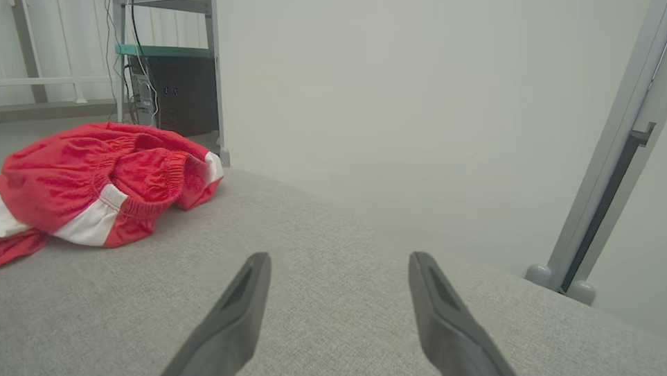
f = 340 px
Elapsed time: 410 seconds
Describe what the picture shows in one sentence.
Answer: A crumpled red and white garment lies on a grey textured surface in front of a white panel, with two dark gripper fingers at the bottom and a metal rack holding equipment in the background.
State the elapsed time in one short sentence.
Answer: The elapsed time is 410 seconds.
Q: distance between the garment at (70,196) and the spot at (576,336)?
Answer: 42.1 cm
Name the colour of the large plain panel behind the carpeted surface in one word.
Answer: White
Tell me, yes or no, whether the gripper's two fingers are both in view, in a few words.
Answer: Yes, both are visible.
